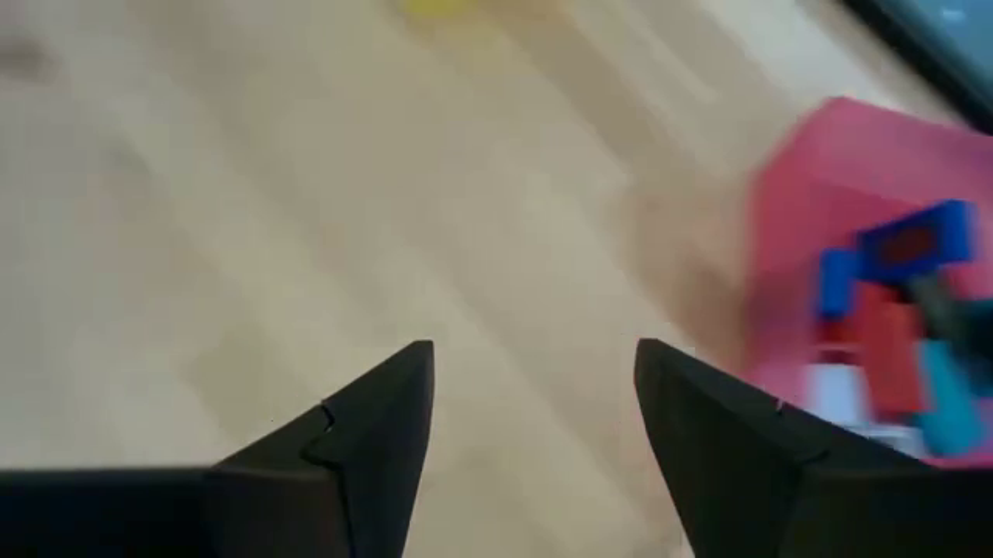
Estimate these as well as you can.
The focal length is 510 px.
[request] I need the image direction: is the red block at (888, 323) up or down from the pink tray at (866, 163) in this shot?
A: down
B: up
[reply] A: down
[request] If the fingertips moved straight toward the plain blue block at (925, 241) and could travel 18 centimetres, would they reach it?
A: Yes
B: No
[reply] B: No
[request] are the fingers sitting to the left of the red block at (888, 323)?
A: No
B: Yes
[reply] B: Yes
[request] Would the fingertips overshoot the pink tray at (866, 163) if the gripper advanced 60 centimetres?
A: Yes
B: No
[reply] A: Yes
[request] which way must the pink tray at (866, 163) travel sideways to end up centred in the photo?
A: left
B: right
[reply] A: left
